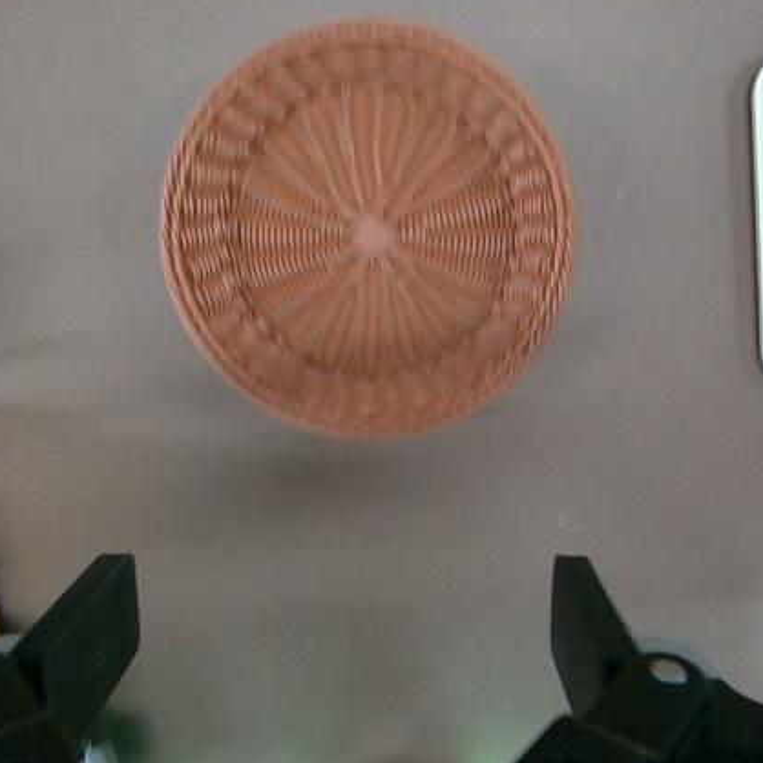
vertical distance from gripper axis to the basket at (367, 229) (tool frame), in inches? Tell me briefly. -> Looks like 2.9in up.
Compute the distance along the gripper's forward axis from the finger tips to the basket at (367, 229). Measure in inches. Tell me briefly. -> 15.5in.
